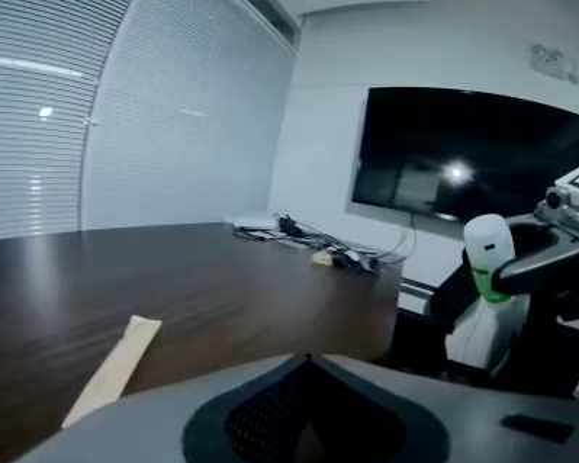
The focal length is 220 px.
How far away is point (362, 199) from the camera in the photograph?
49.82 inches

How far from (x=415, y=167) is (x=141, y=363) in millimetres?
1347

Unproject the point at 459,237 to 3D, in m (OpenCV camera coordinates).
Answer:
(0.974, 0.021, 1.058)

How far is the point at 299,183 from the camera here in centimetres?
166.4

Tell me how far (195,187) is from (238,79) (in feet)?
2.508

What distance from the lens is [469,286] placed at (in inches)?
30.64

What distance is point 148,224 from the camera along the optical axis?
1.042m

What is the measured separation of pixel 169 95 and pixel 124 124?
27.7cm

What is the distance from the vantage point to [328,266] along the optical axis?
88.1 centimetres

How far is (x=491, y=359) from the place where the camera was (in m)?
0.960

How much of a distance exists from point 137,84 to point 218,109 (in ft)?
1.628

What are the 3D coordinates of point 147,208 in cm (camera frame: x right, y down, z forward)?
(-72.2, -12.5, 102.1)

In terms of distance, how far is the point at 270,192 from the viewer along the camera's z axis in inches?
71.49

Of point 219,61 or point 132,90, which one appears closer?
point 132,90

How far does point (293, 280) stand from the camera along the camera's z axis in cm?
67.2

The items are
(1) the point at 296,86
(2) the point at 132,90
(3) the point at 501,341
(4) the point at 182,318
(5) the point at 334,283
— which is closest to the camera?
(4) the point at 182,318

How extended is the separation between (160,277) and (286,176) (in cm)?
136.2

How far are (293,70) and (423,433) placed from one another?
2.192 m

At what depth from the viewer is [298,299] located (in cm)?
54.9

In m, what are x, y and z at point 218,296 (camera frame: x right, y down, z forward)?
(-0.169, 0.152, 0.493)

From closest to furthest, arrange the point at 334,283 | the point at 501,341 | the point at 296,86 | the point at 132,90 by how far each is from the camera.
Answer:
the point at 334,283, the point at 132,90, the point at 501,341, the point at 296,86

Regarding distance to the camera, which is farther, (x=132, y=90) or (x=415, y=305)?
(x=415, y=305)

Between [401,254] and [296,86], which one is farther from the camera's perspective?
[296,86]
